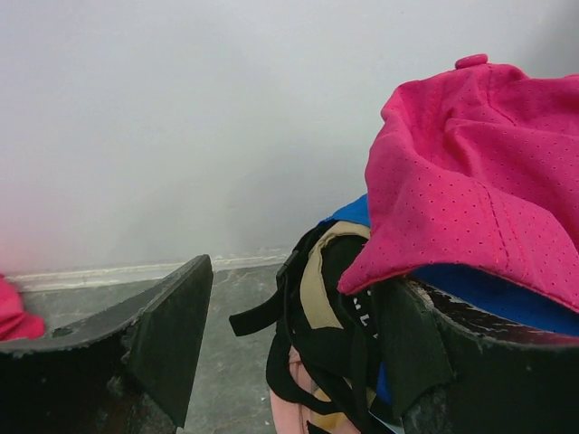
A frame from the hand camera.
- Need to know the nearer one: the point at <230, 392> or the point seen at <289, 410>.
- the point seen at <289, 410>
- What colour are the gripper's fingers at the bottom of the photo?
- The gripper's fingers are black.
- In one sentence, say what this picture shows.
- A robot gripper with two dark fingers is close to a pile of fabric items, which look like caps, on a surface in front of a plain wall.
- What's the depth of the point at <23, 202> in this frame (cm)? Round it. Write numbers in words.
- forty-one centimetres
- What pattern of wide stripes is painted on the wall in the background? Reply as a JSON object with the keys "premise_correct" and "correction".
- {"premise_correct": false, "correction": "The wall has no stripes painted on it; it is plain."}
